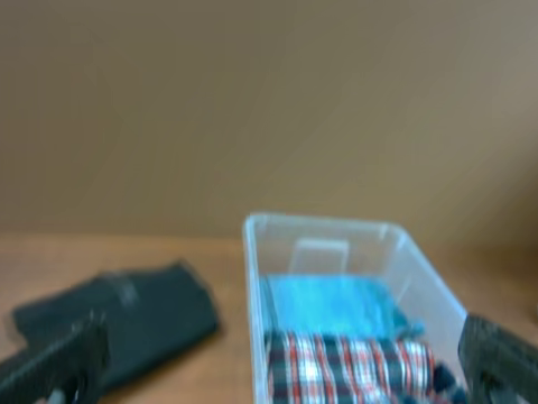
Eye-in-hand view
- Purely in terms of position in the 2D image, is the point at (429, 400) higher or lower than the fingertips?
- Lower.
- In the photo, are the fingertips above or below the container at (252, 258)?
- Below.
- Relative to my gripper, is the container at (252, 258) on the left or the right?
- Left.
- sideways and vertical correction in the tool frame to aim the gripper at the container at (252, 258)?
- Left by 46 millimetres; down by 206 millimetres.
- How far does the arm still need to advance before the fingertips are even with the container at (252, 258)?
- 329 millimetres.
